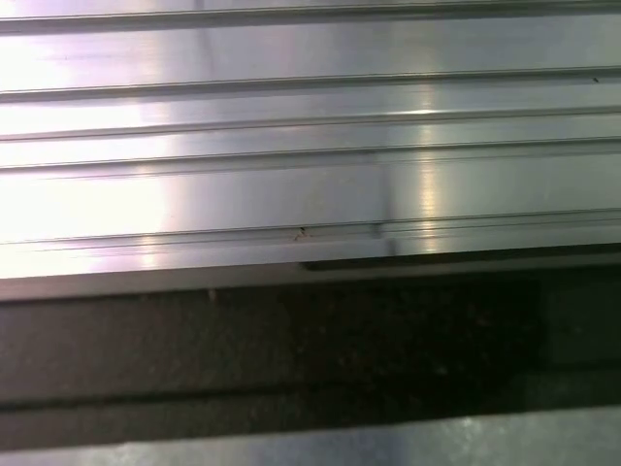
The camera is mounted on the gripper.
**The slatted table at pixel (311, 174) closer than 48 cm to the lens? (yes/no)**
yes

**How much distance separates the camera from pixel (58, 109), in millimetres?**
around 202 mm

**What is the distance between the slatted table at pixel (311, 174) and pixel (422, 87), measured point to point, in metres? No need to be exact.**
around 0.08 m

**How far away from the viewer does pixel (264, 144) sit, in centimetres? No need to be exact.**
around 21 cm

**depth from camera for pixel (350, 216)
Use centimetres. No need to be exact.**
around 21 cm

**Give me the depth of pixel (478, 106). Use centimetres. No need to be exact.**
around 21 cm

